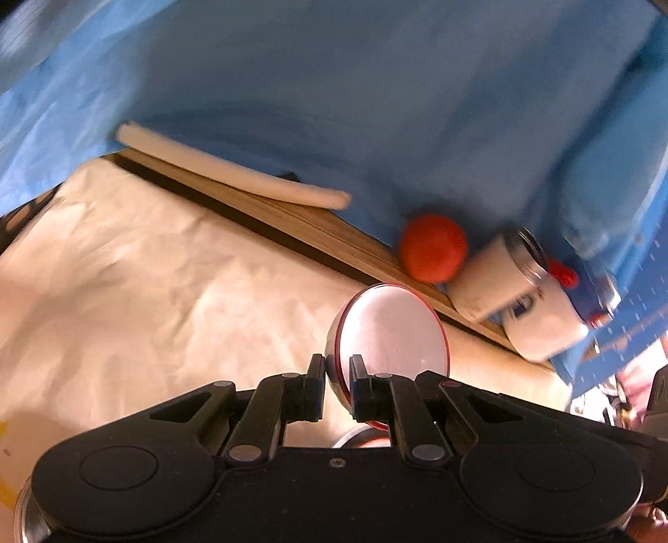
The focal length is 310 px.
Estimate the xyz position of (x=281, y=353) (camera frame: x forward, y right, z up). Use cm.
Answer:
(27.9, -5.1, -6.1)

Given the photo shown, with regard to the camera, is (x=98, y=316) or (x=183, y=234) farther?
(x=183, y=234)

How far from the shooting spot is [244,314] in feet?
0.926

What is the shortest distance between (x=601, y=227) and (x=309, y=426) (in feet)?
1.001

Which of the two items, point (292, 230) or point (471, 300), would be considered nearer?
point (292, 230)

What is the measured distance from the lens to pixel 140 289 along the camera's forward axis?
0.782ft

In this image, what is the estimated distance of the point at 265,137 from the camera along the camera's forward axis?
0.286 m

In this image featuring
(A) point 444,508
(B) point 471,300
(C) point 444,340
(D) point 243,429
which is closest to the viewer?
(A) point 444,508

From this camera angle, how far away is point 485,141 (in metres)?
0.243

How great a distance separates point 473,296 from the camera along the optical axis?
319 millimetres

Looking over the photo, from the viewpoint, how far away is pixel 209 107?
24.8 cm

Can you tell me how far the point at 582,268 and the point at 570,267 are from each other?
18 millimetres

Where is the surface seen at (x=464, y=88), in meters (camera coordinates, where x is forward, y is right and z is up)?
(0.222, 0.115, 0.180)

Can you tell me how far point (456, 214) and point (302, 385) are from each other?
0.267m

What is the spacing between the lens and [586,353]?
37.6cm

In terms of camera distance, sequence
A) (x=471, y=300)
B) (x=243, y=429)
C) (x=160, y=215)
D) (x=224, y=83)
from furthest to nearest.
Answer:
(x=471, y=300) > (x=160, y=215) > (x=224, y=83) > (x=243, y=429)

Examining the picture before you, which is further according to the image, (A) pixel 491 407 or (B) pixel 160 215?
(B) pixel 160 215

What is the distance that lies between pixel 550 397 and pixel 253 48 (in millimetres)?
599

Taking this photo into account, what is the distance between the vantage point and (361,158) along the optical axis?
302 millimetres

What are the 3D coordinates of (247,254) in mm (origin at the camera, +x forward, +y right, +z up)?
(317, -95, 35)

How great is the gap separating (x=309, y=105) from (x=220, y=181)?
0.366 feet

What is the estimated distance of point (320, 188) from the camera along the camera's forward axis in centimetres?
29.7

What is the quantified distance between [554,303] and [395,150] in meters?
0.253
